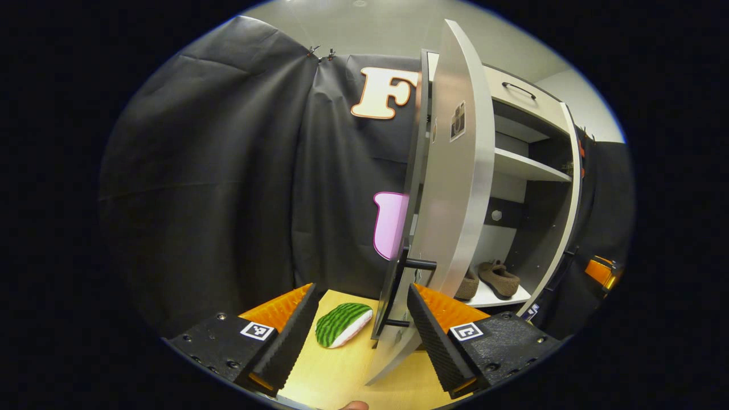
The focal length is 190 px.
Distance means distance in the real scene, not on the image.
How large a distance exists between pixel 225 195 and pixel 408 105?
0.70 m

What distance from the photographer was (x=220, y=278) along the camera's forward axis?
345 millimetres

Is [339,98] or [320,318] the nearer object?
[320,318]

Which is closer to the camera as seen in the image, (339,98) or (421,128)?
(421,128)

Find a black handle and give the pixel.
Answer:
(520,88)

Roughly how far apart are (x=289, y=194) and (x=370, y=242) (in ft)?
1.20

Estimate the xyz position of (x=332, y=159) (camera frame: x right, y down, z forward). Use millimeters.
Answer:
(-121, -204, 639)

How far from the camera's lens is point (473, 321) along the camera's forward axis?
0.07 metres

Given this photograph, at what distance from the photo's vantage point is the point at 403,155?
0.62 m

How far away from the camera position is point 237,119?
0.35 meters

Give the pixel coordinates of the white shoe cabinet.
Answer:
(527, 168)

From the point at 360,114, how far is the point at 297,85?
12.01 inches

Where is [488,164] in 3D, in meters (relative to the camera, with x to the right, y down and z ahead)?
(0.079, -0.032, 0.095)

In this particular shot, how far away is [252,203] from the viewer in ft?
1.52

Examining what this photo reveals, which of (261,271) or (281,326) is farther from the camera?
(261,271)

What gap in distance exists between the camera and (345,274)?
0.73 meters

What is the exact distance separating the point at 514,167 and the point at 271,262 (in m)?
0.85

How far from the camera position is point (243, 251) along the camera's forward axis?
436 millimetres

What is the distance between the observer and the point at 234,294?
15.03 inches
